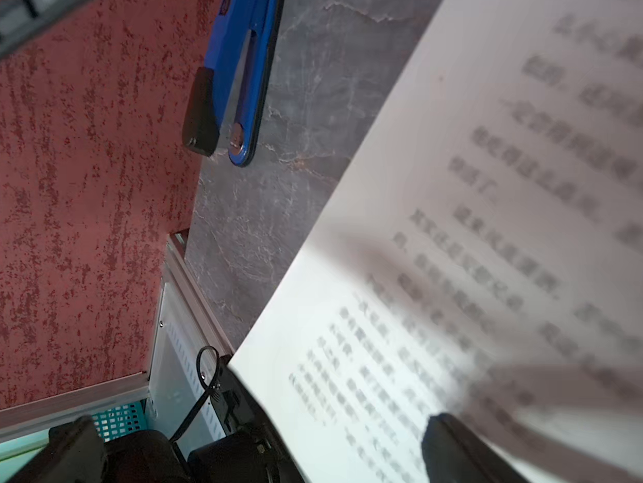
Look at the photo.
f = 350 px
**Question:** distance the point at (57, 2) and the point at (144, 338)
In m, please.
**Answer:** 0.596 meters

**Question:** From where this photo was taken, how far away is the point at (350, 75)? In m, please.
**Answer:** 0.233 meters

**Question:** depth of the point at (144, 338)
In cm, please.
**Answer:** 57.3 centimeters

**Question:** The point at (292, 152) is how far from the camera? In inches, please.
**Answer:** 10.9 inches

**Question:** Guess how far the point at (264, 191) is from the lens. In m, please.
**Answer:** 0.307 meters

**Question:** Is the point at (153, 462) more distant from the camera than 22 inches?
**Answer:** no

